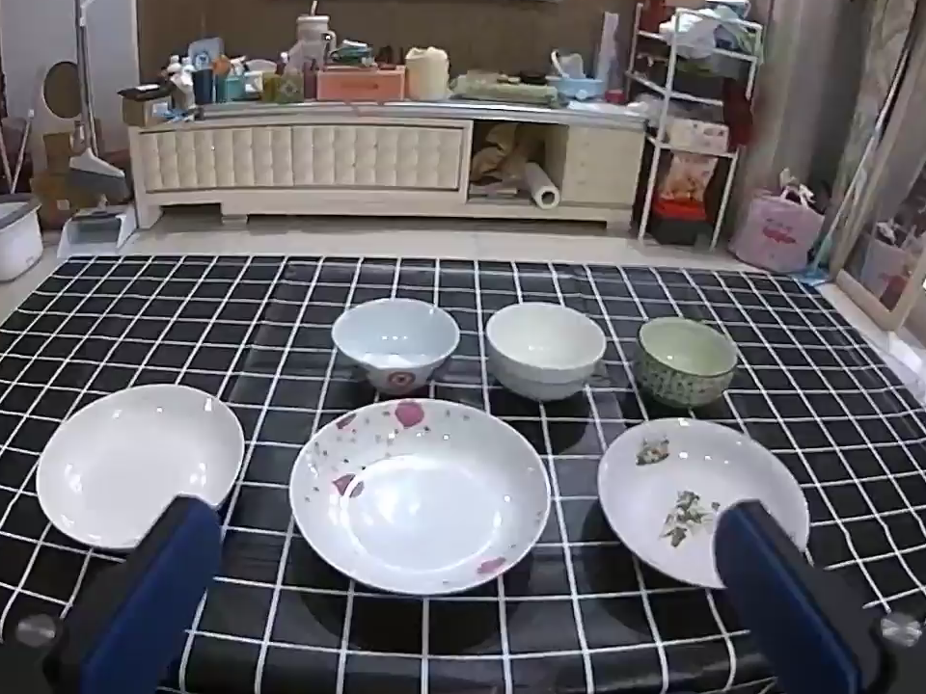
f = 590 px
So how far is the white plate at pixel [420, 496] from the patterned bowl at pixel [704, 358]? Answer: approximately 13.0 inches
More than 20 inches wide: is that true of the white plate at pixel [420, 496]? (Y/N) Answer: N
Say the depth of the white plate at pixel [420, 496]. Answer: approximately 17.3 inches
